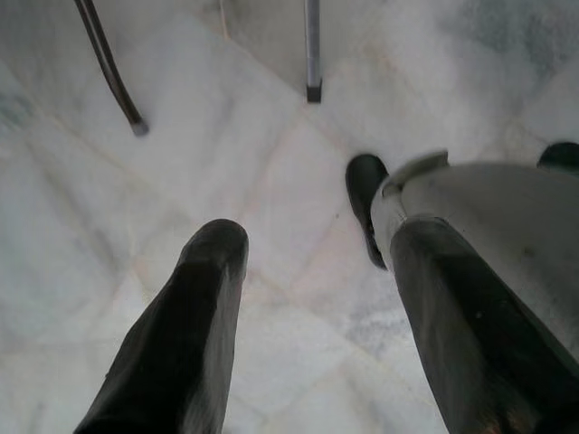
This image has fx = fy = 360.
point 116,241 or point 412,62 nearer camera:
point 412,62
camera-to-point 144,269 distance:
641 millimetres
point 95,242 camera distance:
643 millimetres
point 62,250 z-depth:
653 millimetres
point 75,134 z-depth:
609 millimetres
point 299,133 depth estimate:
578 millimetres
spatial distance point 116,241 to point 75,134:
195 millimetres
